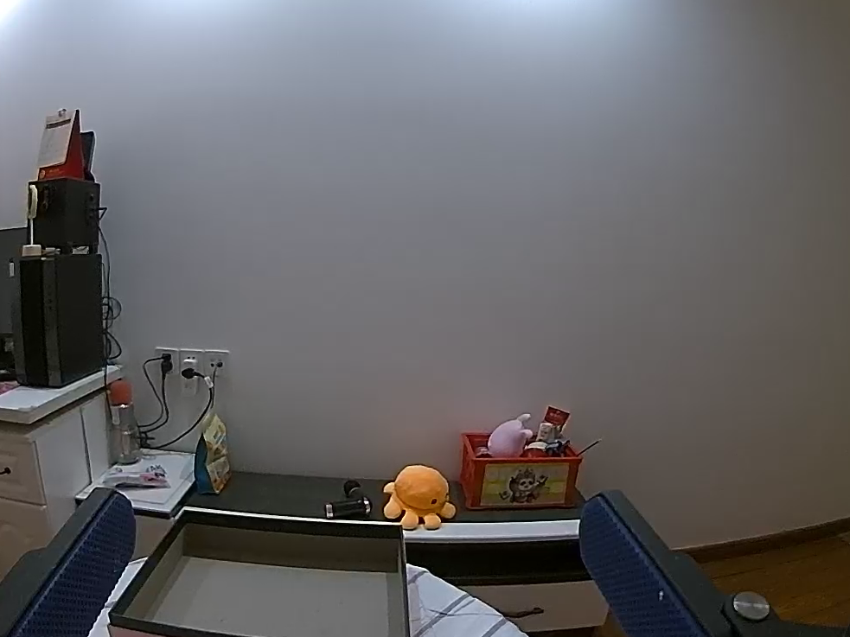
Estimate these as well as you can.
- If the fingers spread to 8.3 cm, is the plush octopus narrow enough for them? True or false?
- false
- Taking the crate at (520, 471) as the fixed target, in which direction, right or left, must the open box at (270, 595) travel within the frame?
- right
- Across the image, toward the low cabinet at (296, 491), which way does the crate at (520, 471) need to go? Left or right?
- left
